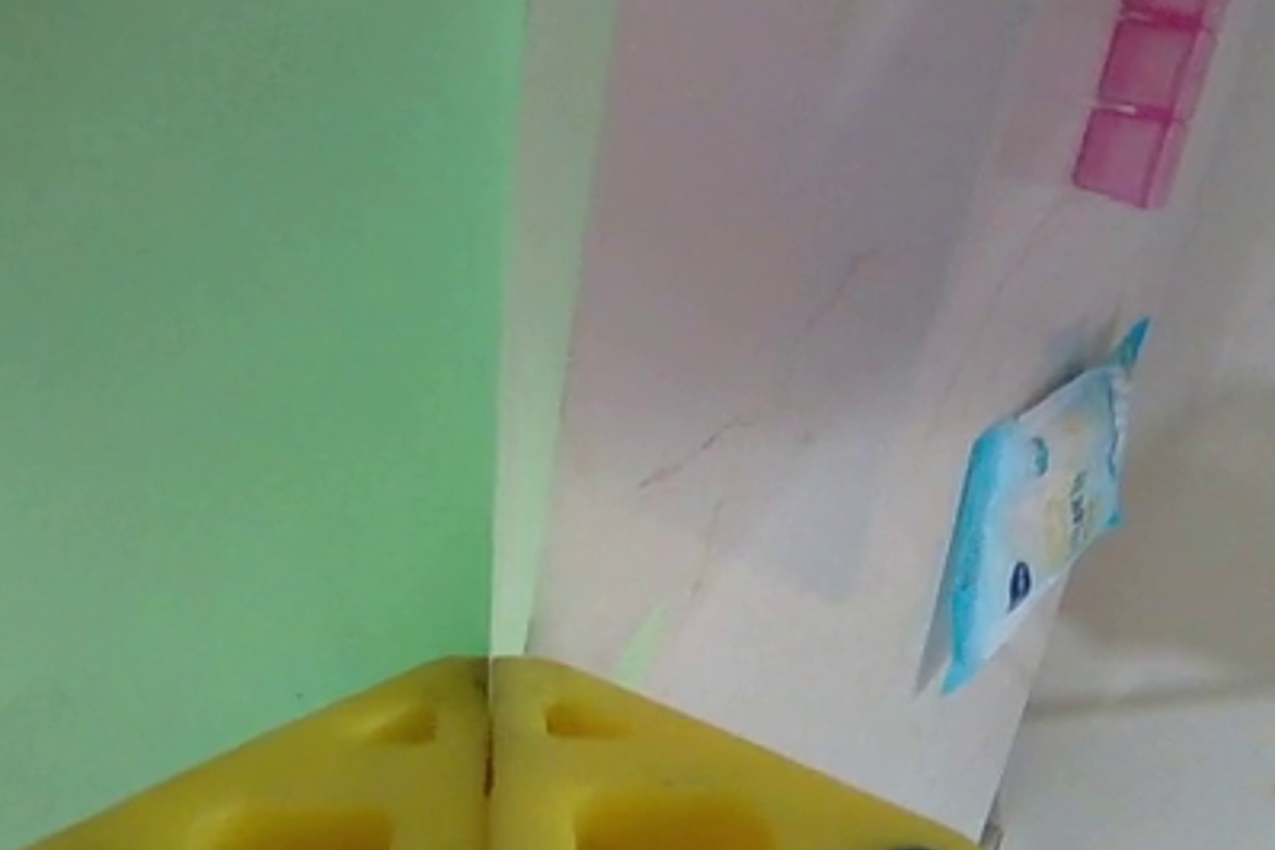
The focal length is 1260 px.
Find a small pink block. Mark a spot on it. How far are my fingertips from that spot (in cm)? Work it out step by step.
Where the fingertips would meet: pixel (492, 724), depth ≈ 9.4 cm
Small pink block: pixel (1126, 164), depth ≈ 38.9 cm
Ahead = object depth - fingertip depth = 38.9 - 9.4 = 29.5 cm
Right of the fingertips ≈ 20.2 cm
Down from the fingertips ≈ -6.4 cm
Distance = √(ahead² + right² + down²) = √(29.5² + 20.2² + (-6.4)²) = 36.3 cm
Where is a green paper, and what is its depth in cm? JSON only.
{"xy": [196, 321], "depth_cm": 12.8}
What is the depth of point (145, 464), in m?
0.128
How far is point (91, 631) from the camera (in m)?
0.128
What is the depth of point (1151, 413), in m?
0.660
